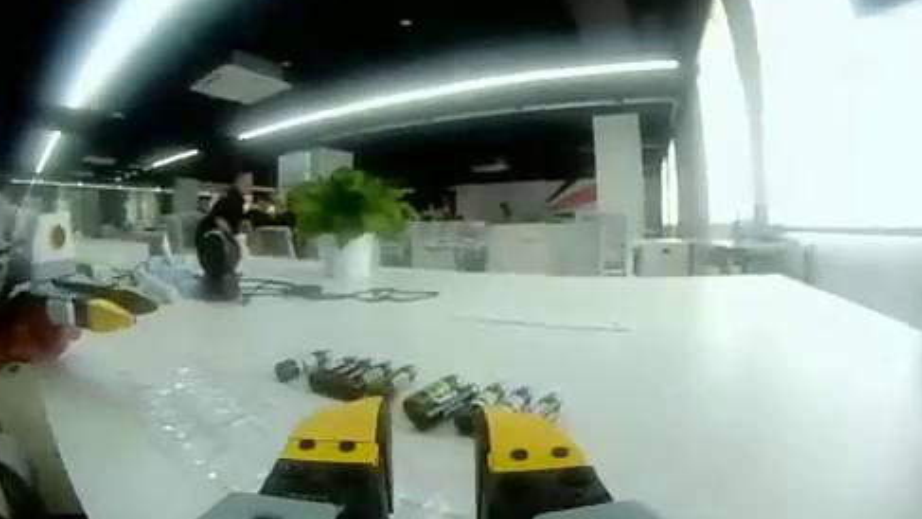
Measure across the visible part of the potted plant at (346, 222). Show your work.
Real size: about 26.8 cm
Opposite edges: (319, 241), (397, 188)
Apparent size = sqrt((397 - 319)^2 + (241 - 188)^2) = 94 px
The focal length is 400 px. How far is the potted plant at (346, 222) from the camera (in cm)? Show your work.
Depth = focal length * real size / apparent size = 400 * 26.8 / 94 = 114.0 cm
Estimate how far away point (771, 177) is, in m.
1.919
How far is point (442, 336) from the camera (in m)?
0.532
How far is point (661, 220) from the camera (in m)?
4.784
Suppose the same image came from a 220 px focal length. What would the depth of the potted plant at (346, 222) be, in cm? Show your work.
Depth = focal length * real size / apparent size = 220 * 26.8 / 94 = 62.7 cm
